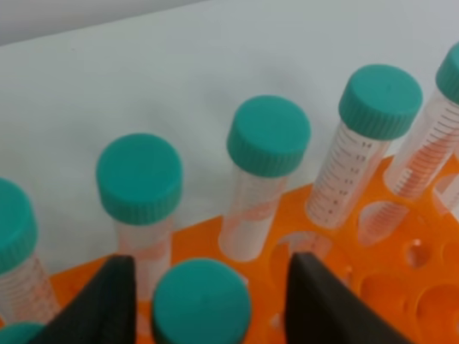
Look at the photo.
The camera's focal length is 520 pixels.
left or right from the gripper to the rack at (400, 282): Right.
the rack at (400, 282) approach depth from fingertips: 65 millimeters.
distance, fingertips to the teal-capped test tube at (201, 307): 22 millimeters.
